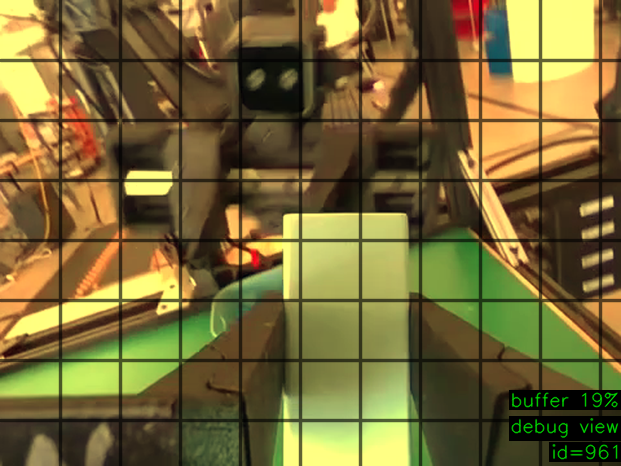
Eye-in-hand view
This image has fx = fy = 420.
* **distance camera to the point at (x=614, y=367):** 32.2 cm
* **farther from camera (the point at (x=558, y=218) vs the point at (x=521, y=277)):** the point at (x=558, y=218)
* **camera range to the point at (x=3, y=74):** 421.6 cm
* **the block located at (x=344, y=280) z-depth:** 9.2 cm
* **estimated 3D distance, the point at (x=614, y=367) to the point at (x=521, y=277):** 13.6 cm
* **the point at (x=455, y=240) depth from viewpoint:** 54.5 cm
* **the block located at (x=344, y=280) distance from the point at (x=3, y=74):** 543.9 cm
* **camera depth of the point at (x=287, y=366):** 9.3 cm
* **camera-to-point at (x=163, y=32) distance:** 37.6 cm
